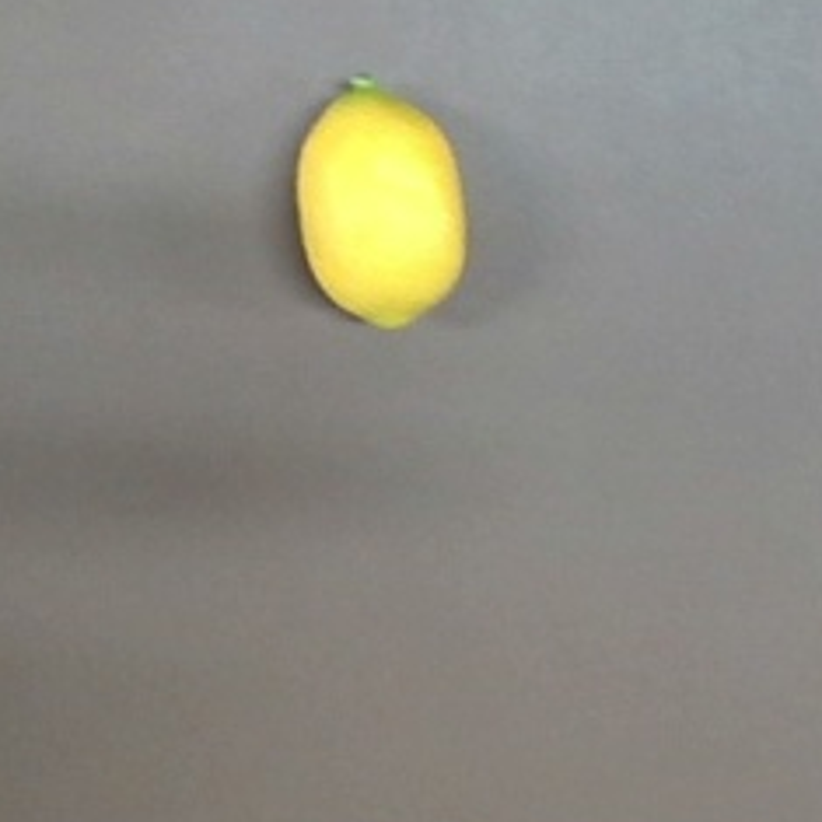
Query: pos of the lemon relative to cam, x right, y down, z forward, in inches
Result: [-0.9, -3.4, 19.1]
